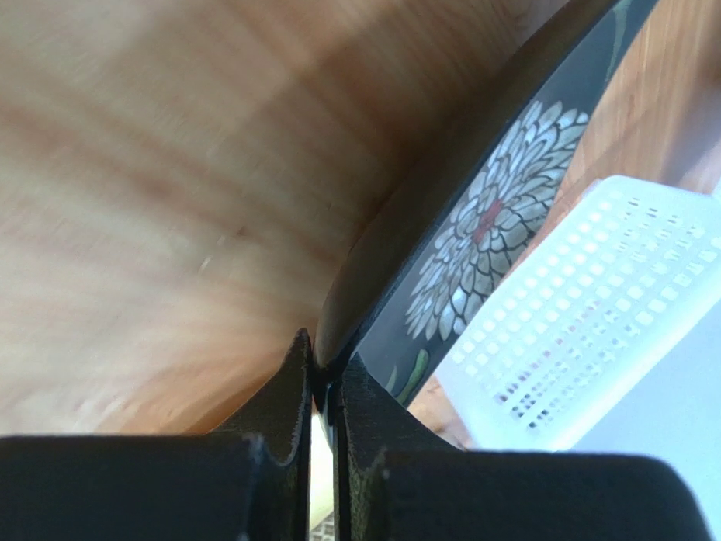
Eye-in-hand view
Depth to the plastic bin at pixel <594, 298>, please. In centimetres, please. Leave out the unit.
=> 32.8
Is pixel <389, 68> nearer to the camera than pixel <100, 230>, or the other way round?
=> pixel <100, 230>
Could you estimate how far pixel <64, 177> is from the camera, in centimetres? Leave out the unit.
=> 11.5
